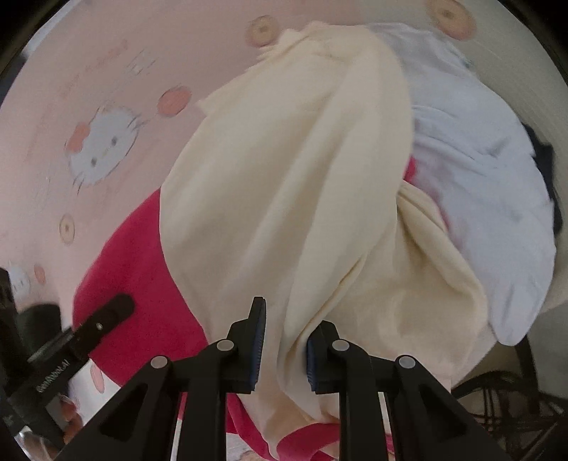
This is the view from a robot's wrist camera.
Q1. Which is nearer to us in this shot, the surface at (242, 385) or the surface at (265, 133)?
A1. the surface at (242, 385)

Q2. How far do you reckon the surface at (242, 385) is from the surface at (107, 172) in millimeters?
A2. approx. 447 mm

Q3. how far away is the surface at (179, 170) from the camera in this shot
Report lengths in millimeters.
A3. approx. 204 mm

Q4. How much farther off is the surface at (107, 172) than the surface at (119, 378) in millimeters?
A4. approx. 141 mm

Q5. Find the depth of the surface at (140, 232). Report lengths in millimeters.
A5. approx. 198 mm

